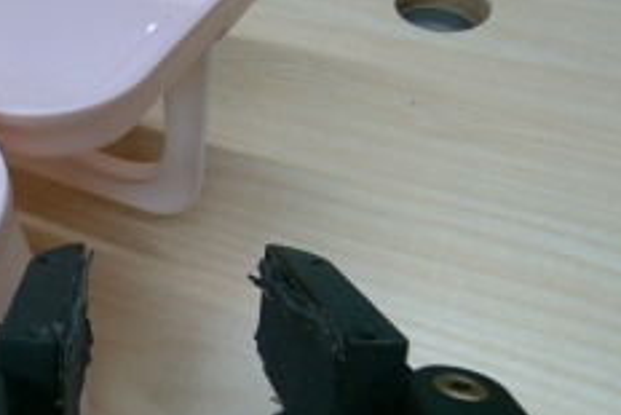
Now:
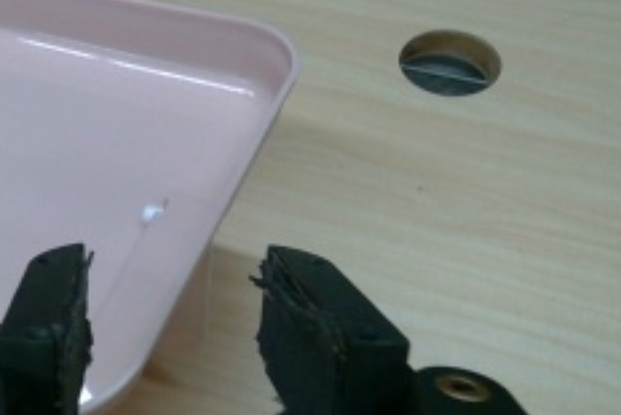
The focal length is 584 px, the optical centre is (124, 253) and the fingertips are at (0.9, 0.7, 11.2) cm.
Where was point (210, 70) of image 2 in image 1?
out of view
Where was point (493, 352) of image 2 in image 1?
[484, 236]
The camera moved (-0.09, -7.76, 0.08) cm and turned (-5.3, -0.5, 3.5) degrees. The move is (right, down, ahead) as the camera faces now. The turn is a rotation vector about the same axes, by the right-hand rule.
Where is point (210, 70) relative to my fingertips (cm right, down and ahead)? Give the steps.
Match in image 1: out of view, so can't triangulate
Depth by eye ≈ 21.8 cm
Right of the camera = (x − centre x) × depth ÷ focal length = (210 − 124) × 21.8 ÷ 584 = 3.2 cm
Down from the camera = (y − centre y) × depth ÷ focal length = (70 − 253) × 21.8 ÷ 584 = -6.8 cm
From the fingertips = (right, down, depth) − fingertips = (3.2, -6.8, 21.8) − (0.9, 0.7, 11.2) = (2.3, -7.5, 10.6) cm
Between the fingers? no
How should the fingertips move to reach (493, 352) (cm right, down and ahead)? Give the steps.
Match in image 1: (484, 236)
Lens distortion: small
Corrected for the turn = (484, 236) rotated by (5.3, 0.5, -3.5) degrees = (491, 159)
Disparity in y = 159 − 352 = -193 px
Pixels from centre = 159 − 253 = -94 px
Depth = (focal length × move down − pixels from centre × move ahead) ÷ disparity = (584 × (-7.76) − (-94) × 0.08) ÷ (-193) = (-4531.84 − (-7.52)) ÷ (-193) = -4524.32 ÷ (-193) = 23.4 cm
Right of the camera = (x − centre x) × depth ÷ focal length = (493 − 124) × 23.4 ÷ 584 = 14.8 cm
Down from the camera = (y − centre y) × depth ÷ focal length = (352 − 253) × 23.4 ÷ 584 = 4.0 cm
From the fingertips = (right, down, depth) − fingertips = (14.8, 4.0, 23.4) − (0.9, 0.7, 11.2) = (13.9, 3.3, 12.2) cm
Between the fingers? no
